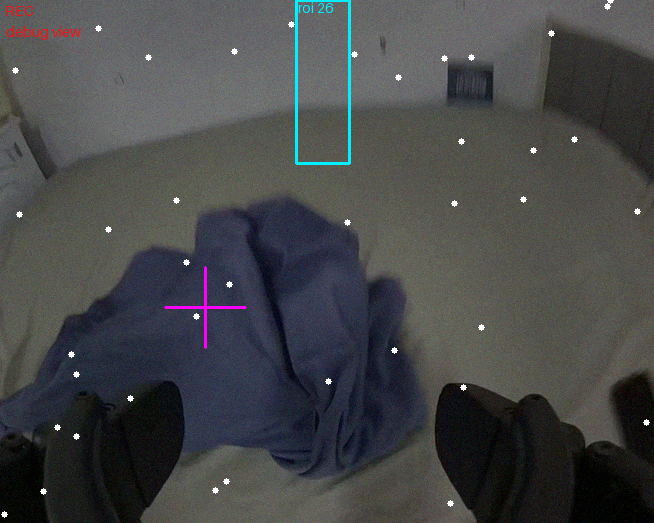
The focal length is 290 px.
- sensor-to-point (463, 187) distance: 45.7 cm
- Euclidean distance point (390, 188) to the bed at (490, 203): 16.7 cm
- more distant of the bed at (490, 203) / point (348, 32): Point (348, 32)
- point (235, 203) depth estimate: 49.2 cm
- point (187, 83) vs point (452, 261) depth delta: 49.0 cm
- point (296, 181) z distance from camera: 52.3 cm
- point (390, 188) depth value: 47.4 cm
